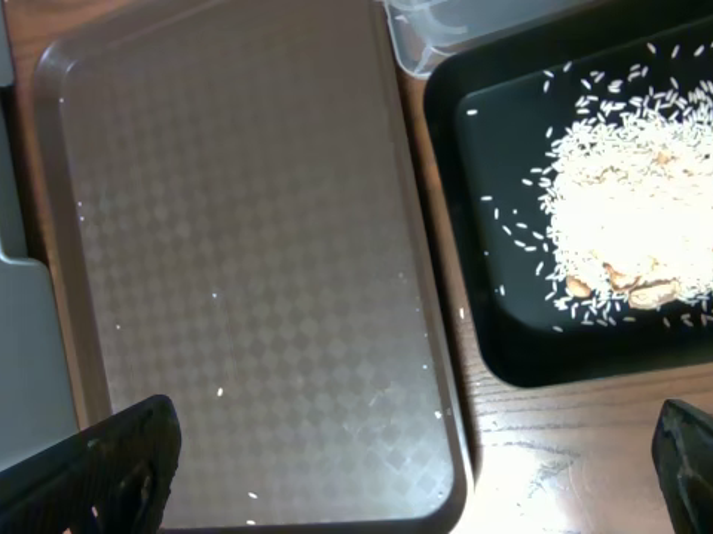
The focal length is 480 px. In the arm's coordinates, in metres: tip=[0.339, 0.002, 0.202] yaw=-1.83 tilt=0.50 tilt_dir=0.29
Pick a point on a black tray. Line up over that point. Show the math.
Black tray: pixel (504, 318)
Going straight down, the gripper lands at: (503, 319)
Gap right in the picture ≈ 0.001 m
Gap up in the picture ≈ 0.001 m
Picture right, in the arm's axes = (cos(yaw), sin(yaw)) = (cos(-1.83), sin(-1.83)) = (-0.256, -0.967)
Picture up, in the arm's axes = (-sin(yaw), cos(yaw)) = (0.967, -0.256)
Move = gap right × picture right + gap up × picture up = 0.001 × (-0.256, -0.967) + 0.001 × (0.967, -0.256) = (0.001, -0.001) m
Goal = tip + move = (0.339, 0.002) + (0.001, -0.001) = (0.340, 0.001) m
Distance to move = √(0.001² + (-0.001)²) = 0.001 m
Already lined up (within 0.02 m)? 0.001 < 0.02, so yes
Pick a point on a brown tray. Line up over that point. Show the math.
Brown tray: pixel (238, 223)
Going straight down, the gripper lands at: (503, 319)
Gap right in the picture ≈ -0.189 m
Gap up in the picture ≈ 0.062 m
Picture right, in the arm's axes = (cos(yaw), sin(yaw)) = (cos(-1.83), sin(-1.83)) = (-0.256, -0.967)
Picture up, in the arm's axes = (-sin(yaw), cos(yaw)) = (0.967, -0.256)
Move = gap right × picture right + gap up × picture up = -0.189 × (-0.256, -0.967) + 0.062 × (0.967, -0.256) = (0.108, 0.167) m
Goal = tip + move = (0.339, 0.002) + (0.108, 0.167) = (0.447, 0.169) m
Distance to move = √(0.108² + 0.167²) = 0.199 m
Already lined up (within 0.02 m)? 0.199 ≥ 0.02, so no
